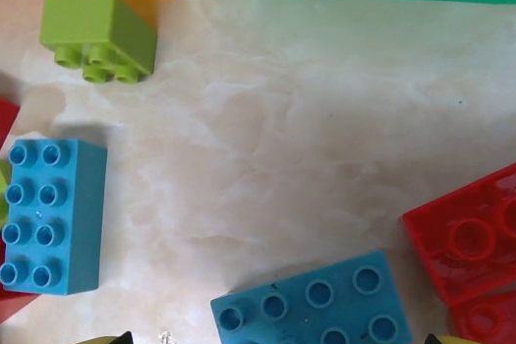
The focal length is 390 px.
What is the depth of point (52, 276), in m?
0.149
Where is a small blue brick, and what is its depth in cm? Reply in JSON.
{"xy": [335, 314], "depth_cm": 13.1}
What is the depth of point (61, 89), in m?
0.182
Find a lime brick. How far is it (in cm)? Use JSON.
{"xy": [92, 31], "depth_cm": 14.3}
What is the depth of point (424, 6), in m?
0.148
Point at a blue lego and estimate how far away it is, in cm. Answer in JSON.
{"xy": [55, 191], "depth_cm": 15.1}
